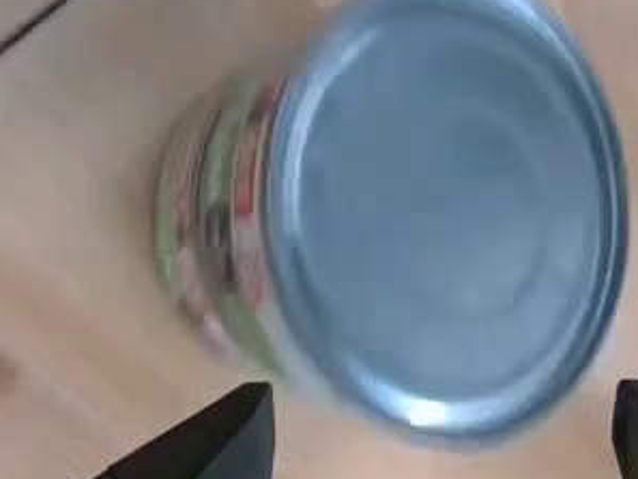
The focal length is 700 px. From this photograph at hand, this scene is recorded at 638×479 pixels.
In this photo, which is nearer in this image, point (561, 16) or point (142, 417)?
point (142, 417)

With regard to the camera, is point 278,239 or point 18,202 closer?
point 278,239

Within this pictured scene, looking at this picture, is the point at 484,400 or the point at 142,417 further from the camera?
the point at 142,417

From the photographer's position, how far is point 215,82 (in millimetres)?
171

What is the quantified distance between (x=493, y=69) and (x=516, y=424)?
6.6 centimetres

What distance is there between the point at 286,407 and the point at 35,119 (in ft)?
0.288

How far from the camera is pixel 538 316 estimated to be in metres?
0.131

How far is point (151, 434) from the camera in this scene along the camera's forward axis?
162 mm

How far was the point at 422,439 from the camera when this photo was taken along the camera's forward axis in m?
0.119

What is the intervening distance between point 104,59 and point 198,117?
2.4cm

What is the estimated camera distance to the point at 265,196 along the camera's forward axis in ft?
0.364

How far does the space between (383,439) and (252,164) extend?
0.105m

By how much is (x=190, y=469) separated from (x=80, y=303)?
0.090 meters

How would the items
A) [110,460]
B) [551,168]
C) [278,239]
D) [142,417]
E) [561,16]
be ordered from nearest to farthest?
[278,239], [551,168], [142,417], [110,460], [561,16]

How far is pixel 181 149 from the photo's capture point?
15.7 centimetres

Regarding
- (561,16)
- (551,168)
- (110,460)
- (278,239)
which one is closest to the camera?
(278,239)

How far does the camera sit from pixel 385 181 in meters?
0.119

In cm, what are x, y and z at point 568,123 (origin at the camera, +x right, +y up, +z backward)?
(5.0, 2.3, -13.8)

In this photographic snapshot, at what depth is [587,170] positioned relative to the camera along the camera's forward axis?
0.460 feet

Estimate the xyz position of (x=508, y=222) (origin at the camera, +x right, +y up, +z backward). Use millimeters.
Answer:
(36, 3, -130)

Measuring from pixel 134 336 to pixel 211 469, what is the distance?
90 mm

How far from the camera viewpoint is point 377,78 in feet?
0.391

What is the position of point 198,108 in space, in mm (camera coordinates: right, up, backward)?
(-26, 29, -162)
